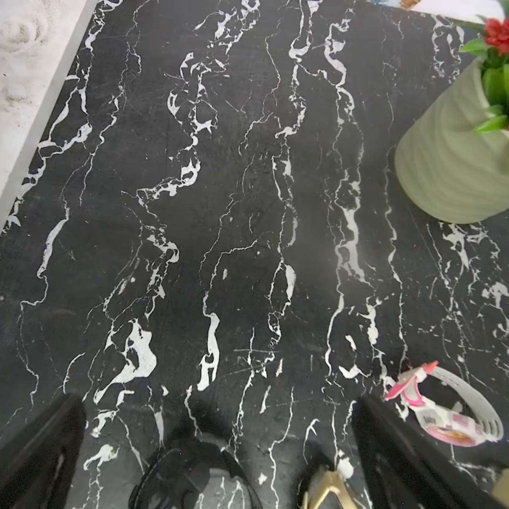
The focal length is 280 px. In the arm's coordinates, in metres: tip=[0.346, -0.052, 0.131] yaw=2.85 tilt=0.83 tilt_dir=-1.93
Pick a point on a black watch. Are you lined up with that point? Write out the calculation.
Black watch: pixel (196, 476)
Going straight down, the gripper lands at: (208, 383)
Error right in the picture ~ -0.008 m
Error up in the picture ~ -0.040 m
Picture right, in the arm's axes = (cos(yaw), sin(yaw)) = (cos(2.85), sin(2.85)) = (-0.958, 0.287)
Picture up, in the arm's axes = (-sin(yaw), cos(yaw)) = (-0.287, -0.958)
Move = error right * picture right + error up * picture up = -0.008 * (-0.958, 0.287) + (-0.040) * (-0.287, -0.958) = (0.019, 0.036) m
Goal = tip + move = (0.346, -0.052) + (0.019, 0.036) = (0.365, -0.016) m
Distance to move = sqrt(0.019**2 + 0.036**2) = 0.041 m
Lined up (within 0.02 m)? 0.041 >= 0.02, so no
